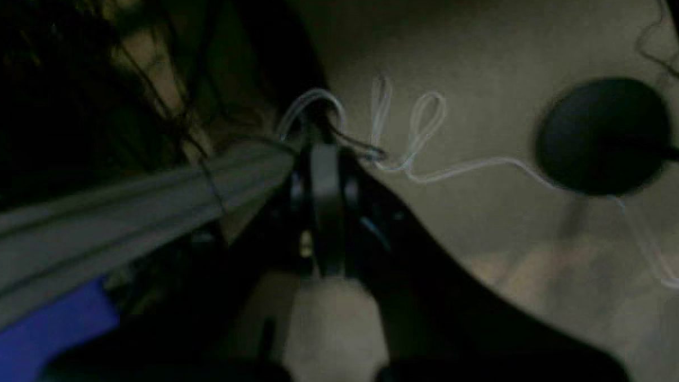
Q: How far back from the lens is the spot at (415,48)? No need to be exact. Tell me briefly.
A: Along the camera's viewing axis, the spot at (415,48) is 14in out.
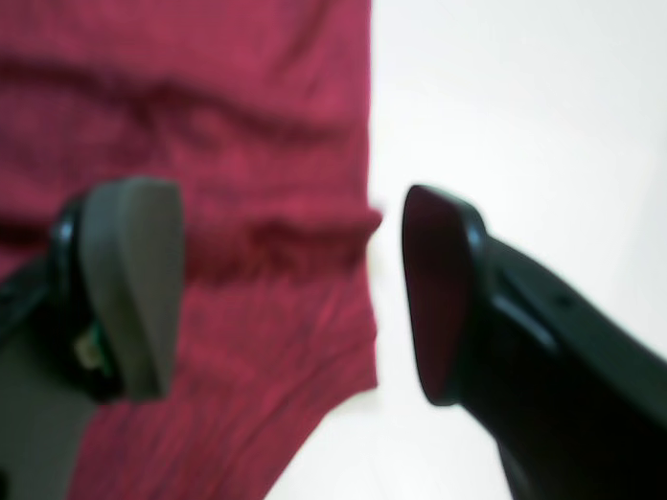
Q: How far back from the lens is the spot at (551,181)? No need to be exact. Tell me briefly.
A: Along the camera's viewing axis, the spot at (551,181) is 10in out.
